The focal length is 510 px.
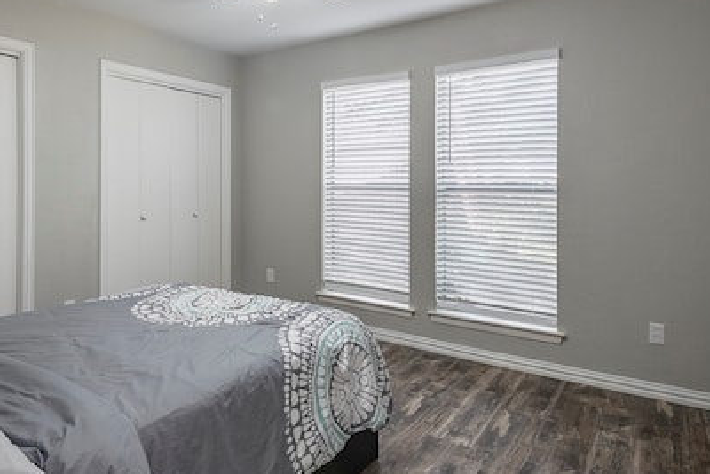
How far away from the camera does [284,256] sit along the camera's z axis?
4807 millimetres

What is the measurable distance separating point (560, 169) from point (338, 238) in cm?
186

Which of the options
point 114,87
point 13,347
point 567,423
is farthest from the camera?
point 114,87

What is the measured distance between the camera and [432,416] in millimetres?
3035

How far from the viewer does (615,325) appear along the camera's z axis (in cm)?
352

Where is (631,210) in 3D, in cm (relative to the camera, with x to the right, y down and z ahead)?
(165, -19, 340)

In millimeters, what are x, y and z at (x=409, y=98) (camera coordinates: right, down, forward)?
(407, -1114, 4051)

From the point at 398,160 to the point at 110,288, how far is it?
250 cm

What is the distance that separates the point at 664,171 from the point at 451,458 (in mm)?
2101

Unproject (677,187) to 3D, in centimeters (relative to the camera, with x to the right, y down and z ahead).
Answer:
(185, -31, 327)

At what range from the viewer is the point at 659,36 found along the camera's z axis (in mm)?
3211

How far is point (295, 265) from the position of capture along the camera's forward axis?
4.76 meters

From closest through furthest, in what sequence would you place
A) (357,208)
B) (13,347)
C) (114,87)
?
(13,347)
(114,87)
(357,208)

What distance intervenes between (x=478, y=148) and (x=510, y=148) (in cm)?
22

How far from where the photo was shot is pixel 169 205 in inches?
167

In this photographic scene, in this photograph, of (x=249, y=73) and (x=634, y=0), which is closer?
(x=634, y=0)

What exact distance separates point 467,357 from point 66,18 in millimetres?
3818

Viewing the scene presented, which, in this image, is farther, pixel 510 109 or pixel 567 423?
pixel 510 109

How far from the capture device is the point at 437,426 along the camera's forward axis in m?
2.91

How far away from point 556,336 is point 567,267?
0.47 metres

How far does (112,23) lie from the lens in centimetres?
356

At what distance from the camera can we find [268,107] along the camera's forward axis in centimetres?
474

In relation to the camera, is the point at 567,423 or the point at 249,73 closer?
the point at 567,423
